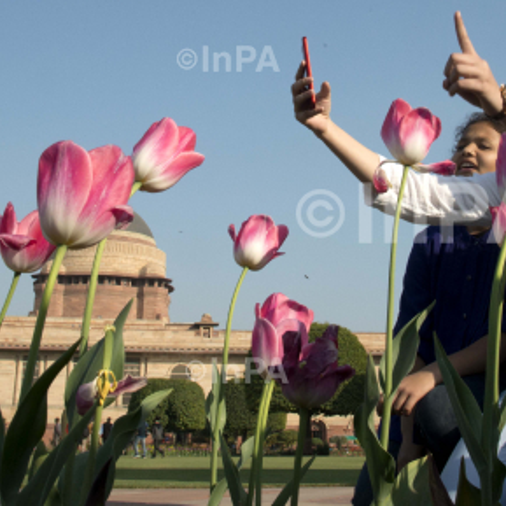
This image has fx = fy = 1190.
1. So how far away from us is the green stem @ (391, 316) in this picture?
Roughly 1.13 meters.
2. which is deeper pixel (429, 193) or pixel (403, 153)
Probably pixel (429, 193).
3. Let me check the distance from pixel (429, 193) to the green stem @ (391, 316).
About 0.55 meters.
4. Checking: how far is pixel (394, 137) from pixel (403, 153)?
Somewhere around 0.02 meters.
5. Tell me how far into the scene pixel (394, 137) sits, measured from the camera.
Estimated at 1.24 meters.
